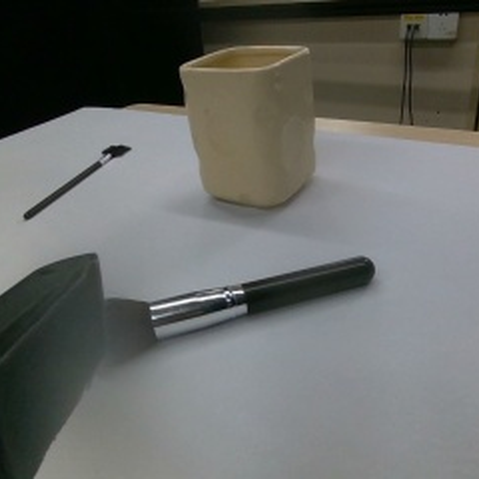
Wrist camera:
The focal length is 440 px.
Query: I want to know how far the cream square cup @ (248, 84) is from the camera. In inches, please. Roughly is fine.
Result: 11 inches.
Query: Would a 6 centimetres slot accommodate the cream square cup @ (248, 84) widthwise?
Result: Nope.
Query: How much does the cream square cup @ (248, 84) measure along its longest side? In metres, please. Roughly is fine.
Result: 0.14 metres.
